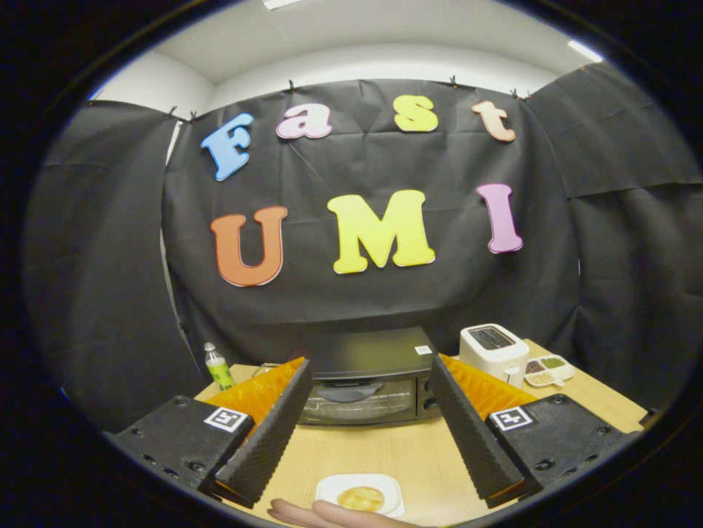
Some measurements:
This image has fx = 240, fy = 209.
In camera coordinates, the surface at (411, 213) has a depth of 31.7 in.
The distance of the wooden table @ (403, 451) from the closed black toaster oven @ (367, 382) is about 7.8 in.
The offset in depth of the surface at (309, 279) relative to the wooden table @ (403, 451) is 19.1 in.
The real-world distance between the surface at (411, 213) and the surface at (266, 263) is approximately 21.5 in.
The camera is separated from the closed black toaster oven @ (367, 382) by 14.7 in.
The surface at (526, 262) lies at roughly 29.9 in from the camera.
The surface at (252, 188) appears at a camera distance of 32.5 in.
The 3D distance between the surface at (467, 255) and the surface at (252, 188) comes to 33.2 in.
